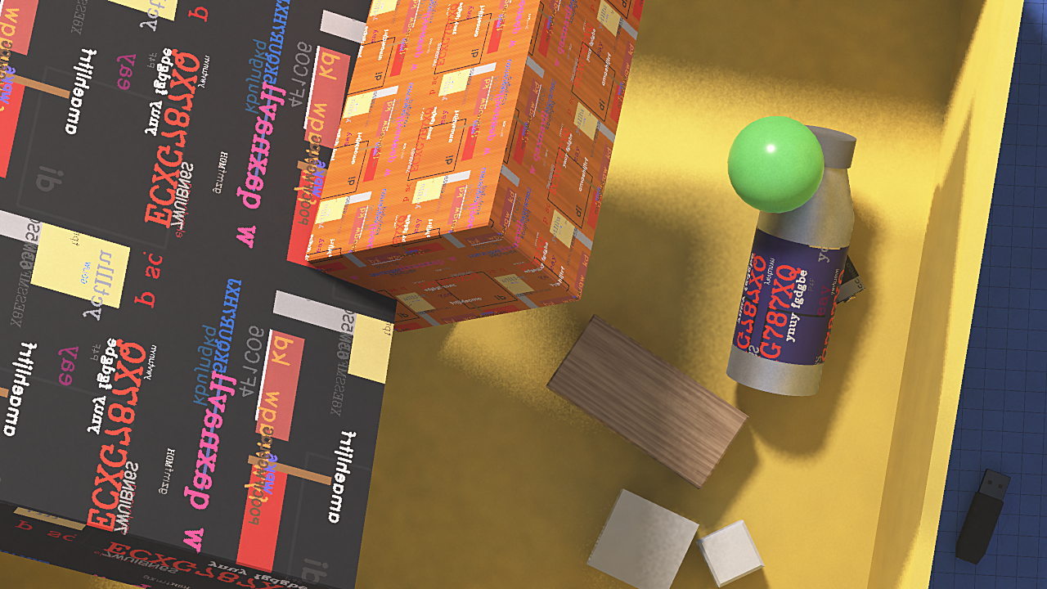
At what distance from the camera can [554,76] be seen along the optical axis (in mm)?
1333

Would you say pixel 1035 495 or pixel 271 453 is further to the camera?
pixel 1035 495

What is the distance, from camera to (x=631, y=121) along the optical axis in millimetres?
1547

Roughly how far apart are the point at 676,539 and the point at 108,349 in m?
0.32

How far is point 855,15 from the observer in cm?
154.9

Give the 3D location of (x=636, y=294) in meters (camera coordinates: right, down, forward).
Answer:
(0.054, 0.000, 1.542)

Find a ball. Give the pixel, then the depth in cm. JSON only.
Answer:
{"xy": [775, 164], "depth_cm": 144.4}

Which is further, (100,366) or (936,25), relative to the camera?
(936,25)

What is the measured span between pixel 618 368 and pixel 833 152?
0.14 m

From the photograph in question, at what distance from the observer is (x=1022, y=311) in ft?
5.07

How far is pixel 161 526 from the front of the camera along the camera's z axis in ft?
4.18

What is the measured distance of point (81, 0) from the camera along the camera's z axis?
134.9cm

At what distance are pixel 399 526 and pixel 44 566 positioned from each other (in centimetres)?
16.8

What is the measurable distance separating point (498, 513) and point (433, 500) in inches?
1.22

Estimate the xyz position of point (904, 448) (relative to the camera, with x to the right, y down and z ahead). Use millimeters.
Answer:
(173, 70, 1477)

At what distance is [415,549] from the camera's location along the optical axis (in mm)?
1535

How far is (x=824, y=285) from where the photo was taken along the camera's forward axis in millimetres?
1490

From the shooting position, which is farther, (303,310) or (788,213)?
(788,213)
